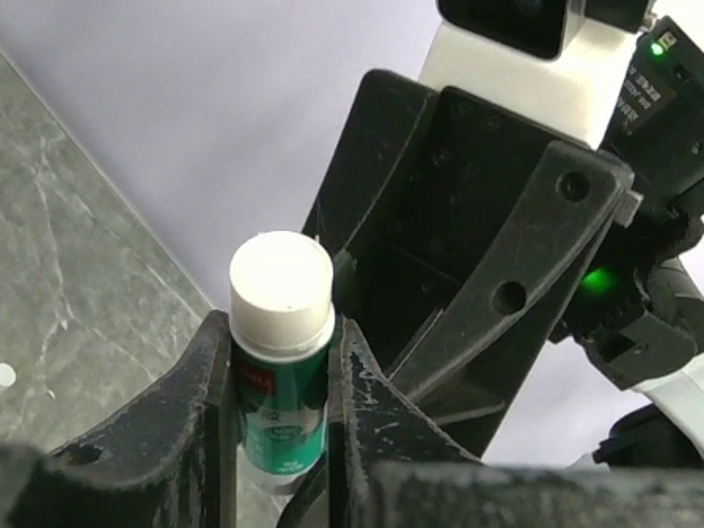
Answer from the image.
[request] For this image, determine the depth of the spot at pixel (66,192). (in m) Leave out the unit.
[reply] 0.714
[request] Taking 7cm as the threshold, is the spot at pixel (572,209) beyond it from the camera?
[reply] Yes.
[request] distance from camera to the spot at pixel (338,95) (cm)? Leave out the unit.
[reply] 75.0
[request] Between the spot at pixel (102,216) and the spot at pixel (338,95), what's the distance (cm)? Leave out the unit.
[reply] 29.5
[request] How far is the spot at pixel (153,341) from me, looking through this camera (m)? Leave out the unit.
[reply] 0.705
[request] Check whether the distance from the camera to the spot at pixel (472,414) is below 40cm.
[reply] Yes.
